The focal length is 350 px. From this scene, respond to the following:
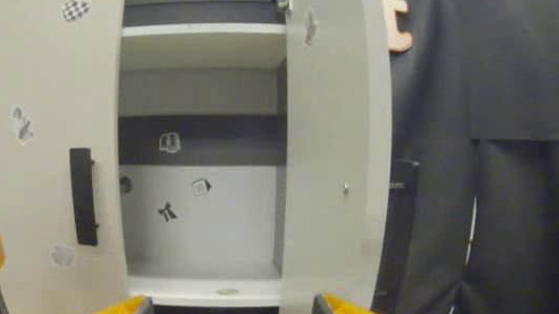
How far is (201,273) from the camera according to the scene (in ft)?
2.343

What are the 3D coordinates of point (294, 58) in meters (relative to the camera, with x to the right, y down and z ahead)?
(0.022, -0.136, 0.410)

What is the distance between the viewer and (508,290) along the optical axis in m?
0.900

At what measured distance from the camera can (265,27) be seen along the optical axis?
458 millimetres

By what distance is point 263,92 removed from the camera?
797mm

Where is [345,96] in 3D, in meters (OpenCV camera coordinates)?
(0.045, -0.047, 0.230)

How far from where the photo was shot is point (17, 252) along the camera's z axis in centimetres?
42.5

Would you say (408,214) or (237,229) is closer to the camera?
(408,214)

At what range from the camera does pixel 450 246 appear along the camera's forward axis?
978mm

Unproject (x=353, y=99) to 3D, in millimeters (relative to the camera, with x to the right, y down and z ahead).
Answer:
(47, -41, 212)

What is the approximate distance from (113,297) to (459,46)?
117.1 centimetres

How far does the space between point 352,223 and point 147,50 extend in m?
0.485

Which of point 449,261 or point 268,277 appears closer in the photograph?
point 268,277

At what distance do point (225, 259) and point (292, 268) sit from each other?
0.465 m

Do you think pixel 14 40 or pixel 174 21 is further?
pixel 174 21

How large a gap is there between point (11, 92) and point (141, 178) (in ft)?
1.473

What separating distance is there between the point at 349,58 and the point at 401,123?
750 millimetres

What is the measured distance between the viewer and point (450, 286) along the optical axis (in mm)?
1007

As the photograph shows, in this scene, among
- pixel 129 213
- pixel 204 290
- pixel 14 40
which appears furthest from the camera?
pixel 129 213

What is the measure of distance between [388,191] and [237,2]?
68.7 centimetres

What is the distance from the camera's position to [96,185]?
43.2 centimetres

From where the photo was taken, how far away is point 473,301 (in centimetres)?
95.0

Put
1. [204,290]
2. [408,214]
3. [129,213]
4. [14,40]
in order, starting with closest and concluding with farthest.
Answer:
[408,214] < [14,40] < [204,290] < [129,213]
